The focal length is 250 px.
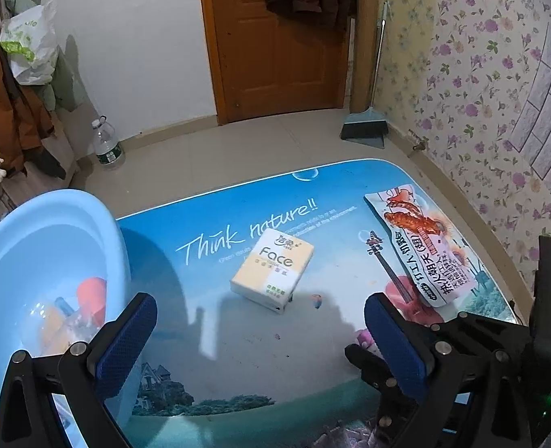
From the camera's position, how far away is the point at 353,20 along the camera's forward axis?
1.103 meters

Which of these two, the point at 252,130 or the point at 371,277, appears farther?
the point at 252,130

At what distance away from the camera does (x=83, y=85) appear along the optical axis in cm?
91.1

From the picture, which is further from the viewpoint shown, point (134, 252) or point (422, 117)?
point (422, 117)

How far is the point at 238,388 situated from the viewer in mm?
151

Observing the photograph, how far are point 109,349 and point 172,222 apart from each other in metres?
0.208

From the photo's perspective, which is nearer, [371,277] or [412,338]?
[412,338]

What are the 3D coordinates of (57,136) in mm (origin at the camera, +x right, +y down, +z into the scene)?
(-1213, -496, 928)

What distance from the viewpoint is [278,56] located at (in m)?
1.224

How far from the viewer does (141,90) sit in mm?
1106

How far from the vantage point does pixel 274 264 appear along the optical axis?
19.7 cm

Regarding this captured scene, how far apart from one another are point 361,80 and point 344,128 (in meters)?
0.403

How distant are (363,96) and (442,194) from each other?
783 millimetres

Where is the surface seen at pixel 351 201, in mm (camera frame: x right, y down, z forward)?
(88, -26, 276)

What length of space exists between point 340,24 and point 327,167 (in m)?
1.325

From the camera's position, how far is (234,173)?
115.9cm

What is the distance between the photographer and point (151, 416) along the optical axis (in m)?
0.128

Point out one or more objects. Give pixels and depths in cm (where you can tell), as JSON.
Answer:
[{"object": "dustpan", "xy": [364, 130], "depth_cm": 130.9}, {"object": "table", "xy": [253, 353], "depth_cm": 16.9}, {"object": "orange cap", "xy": [91, 294], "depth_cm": 16.3}, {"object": "light blue basin", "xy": [31, 272]}, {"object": "water bottle", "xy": [106, 147]}]
